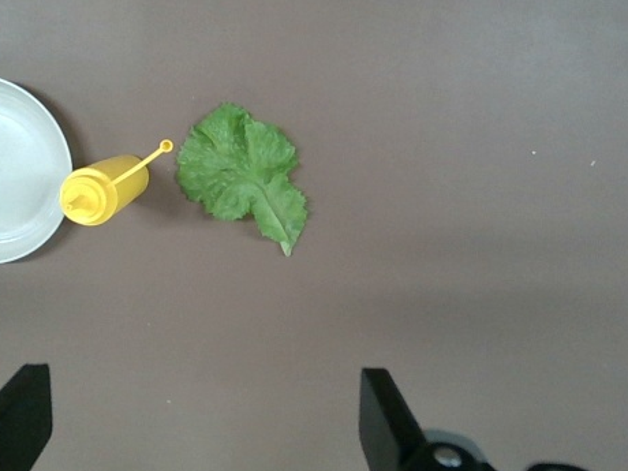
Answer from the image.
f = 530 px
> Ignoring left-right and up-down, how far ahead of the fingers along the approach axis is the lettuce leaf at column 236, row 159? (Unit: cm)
It's 39.2 cm.
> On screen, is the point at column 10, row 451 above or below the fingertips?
In the camera image, the point at column 10, row 451 is below the fingertips.
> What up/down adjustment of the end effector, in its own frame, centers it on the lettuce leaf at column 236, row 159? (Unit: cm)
Jog 4.5 cm up.
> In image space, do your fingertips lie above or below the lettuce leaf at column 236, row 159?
In the image, the fingertips are below the lettuce leaf at column 236, row 159.
